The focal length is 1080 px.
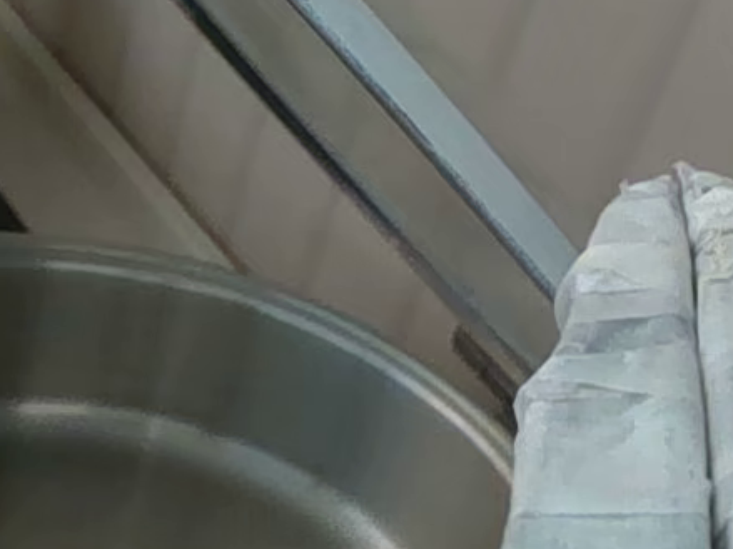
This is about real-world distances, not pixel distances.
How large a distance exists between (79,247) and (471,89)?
0.170 metres

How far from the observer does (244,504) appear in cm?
46.4

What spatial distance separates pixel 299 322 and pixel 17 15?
1.546ft

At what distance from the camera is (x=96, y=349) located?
0.459 m

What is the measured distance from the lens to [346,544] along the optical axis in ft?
1.496

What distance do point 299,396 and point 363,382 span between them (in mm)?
29

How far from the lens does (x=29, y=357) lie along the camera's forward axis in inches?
17.89

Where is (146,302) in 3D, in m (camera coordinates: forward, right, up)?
(0.454, -0.084, -0.011)

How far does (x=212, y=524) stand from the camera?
45.5cm

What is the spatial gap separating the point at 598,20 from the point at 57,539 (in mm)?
285

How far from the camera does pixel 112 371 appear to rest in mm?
465

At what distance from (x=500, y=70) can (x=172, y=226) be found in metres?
0.271

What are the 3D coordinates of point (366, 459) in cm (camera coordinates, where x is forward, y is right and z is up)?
(45.4, 0.2, -7.6)

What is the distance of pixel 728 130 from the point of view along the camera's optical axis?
1.209 feet

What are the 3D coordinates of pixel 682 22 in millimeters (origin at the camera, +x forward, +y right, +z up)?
(379, 115, 93)

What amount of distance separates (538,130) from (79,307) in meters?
0.193

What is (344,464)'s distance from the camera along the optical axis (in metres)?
0.460

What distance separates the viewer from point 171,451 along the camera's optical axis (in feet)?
1.545
